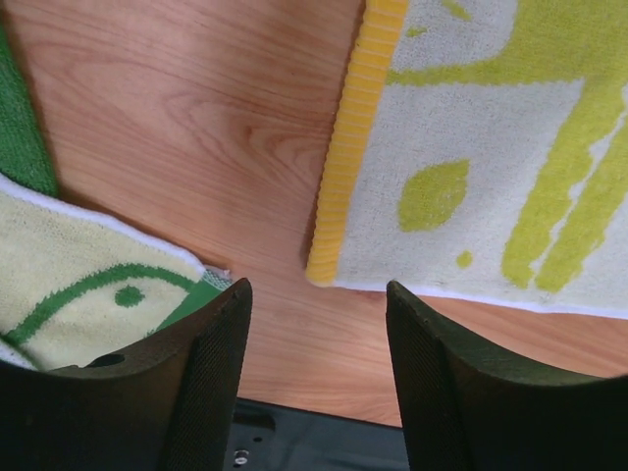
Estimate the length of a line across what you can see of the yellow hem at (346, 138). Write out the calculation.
Physical span ≈ 1.5 cm
Endpoints: (332, 134), (367, 144)
Span in pixels = √((367 - 332)² + (144 - 134)²) = 36 px
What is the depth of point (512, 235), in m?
0.191
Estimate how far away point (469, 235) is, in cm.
18.8
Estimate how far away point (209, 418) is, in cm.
9.4
